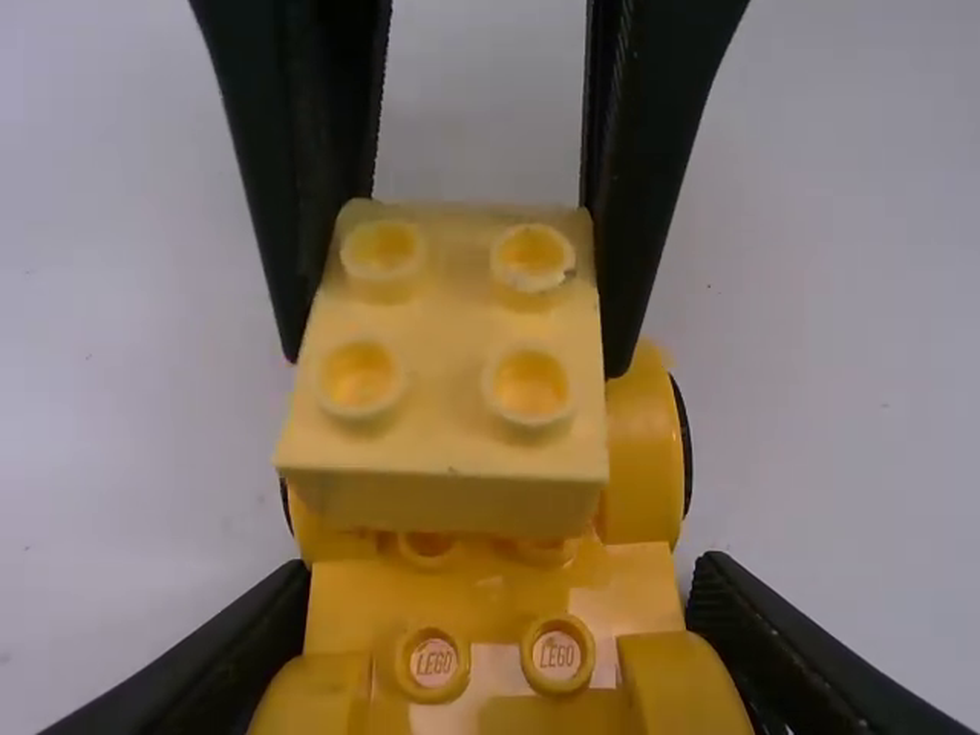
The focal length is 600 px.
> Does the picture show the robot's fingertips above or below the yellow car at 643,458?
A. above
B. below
B
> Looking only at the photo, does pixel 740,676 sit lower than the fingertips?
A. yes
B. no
A
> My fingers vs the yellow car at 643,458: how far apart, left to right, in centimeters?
right 1.9 cm
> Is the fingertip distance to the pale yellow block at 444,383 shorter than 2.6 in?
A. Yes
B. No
A
